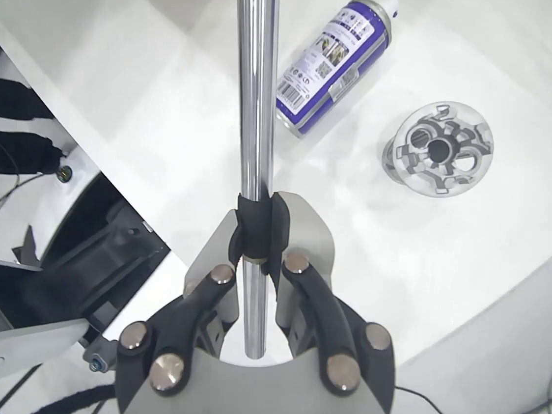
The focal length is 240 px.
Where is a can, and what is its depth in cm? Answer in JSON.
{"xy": [357, 36], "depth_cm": 15.8}
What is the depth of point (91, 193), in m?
0.64
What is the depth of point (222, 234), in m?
0.11
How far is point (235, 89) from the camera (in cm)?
22.5
